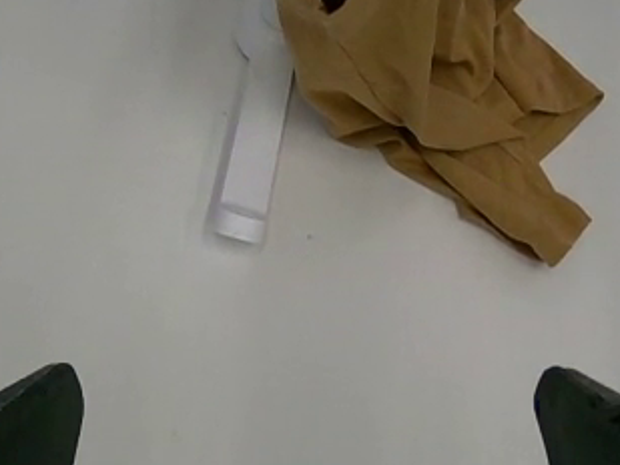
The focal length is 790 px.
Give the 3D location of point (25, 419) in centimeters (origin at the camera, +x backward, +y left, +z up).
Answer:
(-12.3, 4.5, -3.0)

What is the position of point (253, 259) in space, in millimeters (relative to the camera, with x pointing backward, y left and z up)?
(-481, 34, -17)

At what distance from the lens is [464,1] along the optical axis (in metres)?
0.530

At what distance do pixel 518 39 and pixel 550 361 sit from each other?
277 millimetres

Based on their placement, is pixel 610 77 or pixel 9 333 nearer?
pixel 9 333

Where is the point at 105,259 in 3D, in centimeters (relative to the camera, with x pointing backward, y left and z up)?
(-45.8, 11.9, -1.6)

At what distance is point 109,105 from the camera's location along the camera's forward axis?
517 millimetres

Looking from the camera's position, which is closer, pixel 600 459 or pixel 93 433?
pixel 600 459

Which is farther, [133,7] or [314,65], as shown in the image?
[133,7]

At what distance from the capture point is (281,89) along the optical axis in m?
0.534

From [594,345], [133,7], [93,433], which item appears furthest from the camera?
[133,7]

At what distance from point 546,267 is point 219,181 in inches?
8.98

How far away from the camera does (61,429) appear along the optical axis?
13.8 centimetres

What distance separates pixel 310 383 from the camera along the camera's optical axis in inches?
17.54

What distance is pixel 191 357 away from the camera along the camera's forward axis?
0.437 m

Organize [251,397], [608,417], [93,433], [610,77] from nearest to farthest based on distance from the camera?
[608,417] → [93,433] → [251,397] → [610,77]

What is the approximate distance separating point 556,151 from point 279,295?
258 millimetres

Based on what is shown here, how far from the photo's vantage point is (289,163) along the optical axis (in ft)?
1.728

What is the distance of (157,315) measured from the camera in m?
0.446

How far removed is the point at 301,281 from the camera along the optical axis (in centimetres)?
48.0

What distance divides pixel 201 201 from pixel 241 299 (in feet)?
0.235

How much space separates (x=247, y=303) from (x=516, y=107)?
266 mm

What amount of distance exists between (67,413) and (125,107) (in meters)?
0.400
